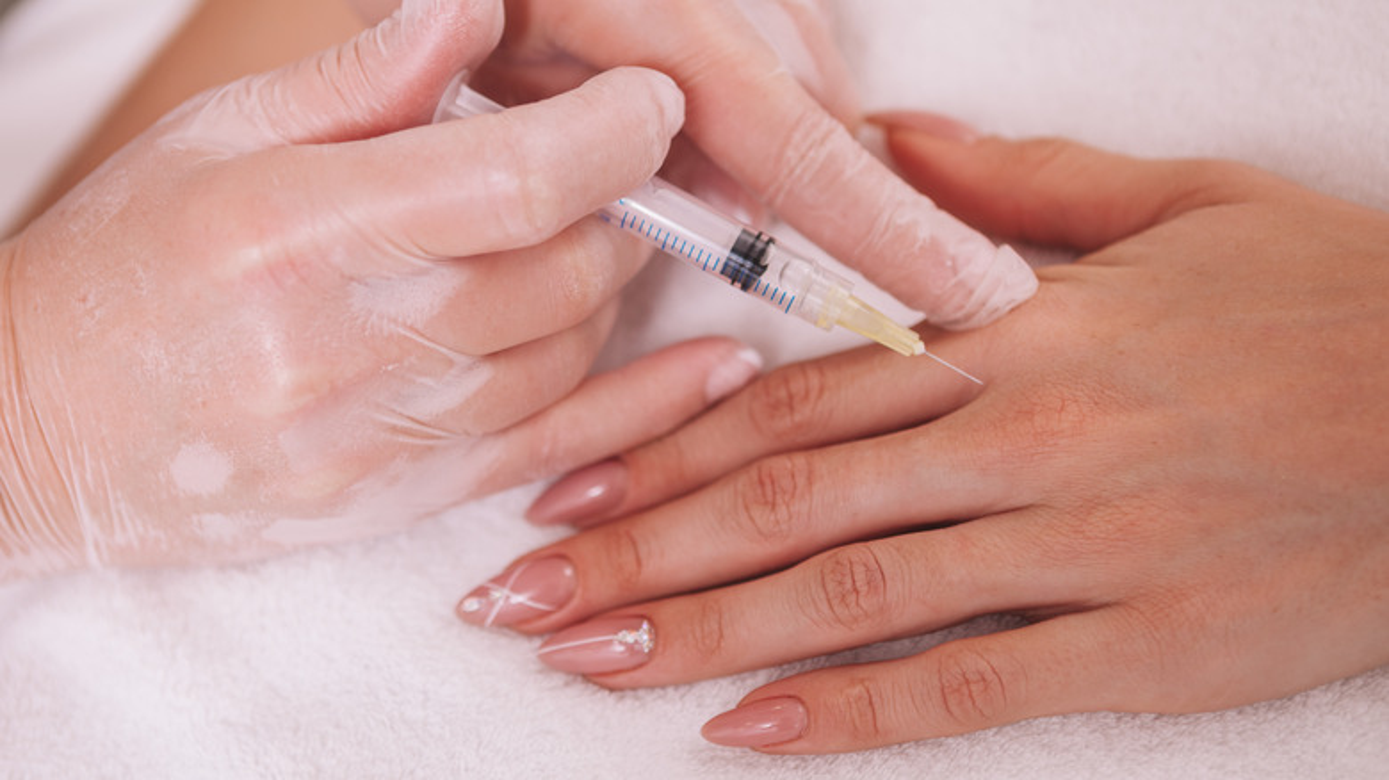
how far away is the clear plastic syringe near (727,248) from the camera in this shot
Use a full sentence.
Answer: The clear plastic syringe near (727,248) has a depth from the camera of 18.6 cm.
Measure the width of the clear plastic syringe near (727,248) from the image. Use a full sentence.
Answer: Side to side, the width of the clear plastic syringe near (727,248) is about 0.9 cm.
